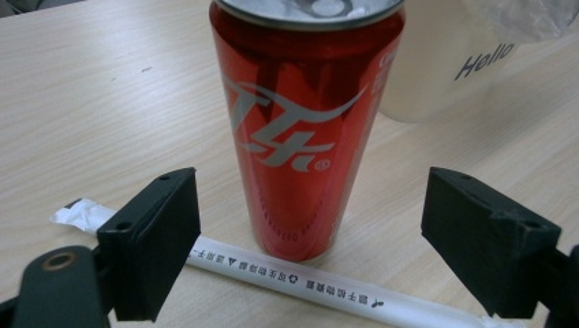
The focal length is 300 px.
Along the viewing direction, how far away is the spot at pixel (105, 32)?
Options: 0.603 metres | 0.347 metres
0.347 metres
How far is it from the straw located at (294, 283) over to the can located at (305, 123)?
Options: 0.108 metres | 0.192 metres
0.108 metres
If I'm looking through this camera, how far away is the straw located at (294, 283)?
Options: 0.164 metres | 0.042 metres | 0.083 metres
0.164 metres
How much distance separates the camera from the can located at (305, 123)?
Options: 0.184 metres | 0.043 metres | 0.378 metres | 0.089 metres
0.089 metres
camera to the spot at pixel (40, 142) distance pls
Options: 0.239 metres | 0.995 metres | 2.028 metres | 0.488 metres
0.239 metres
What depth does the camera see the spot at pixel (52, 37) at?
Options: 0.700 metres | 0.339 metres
0.339 metres
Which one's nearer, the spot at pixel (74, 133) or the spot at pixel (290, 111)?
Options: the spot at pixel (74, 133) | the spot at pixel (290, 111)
the spot at pixel (290, 111)
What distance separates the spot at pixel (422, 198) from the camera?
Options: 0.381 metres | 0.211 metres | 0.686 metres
0.211 metres
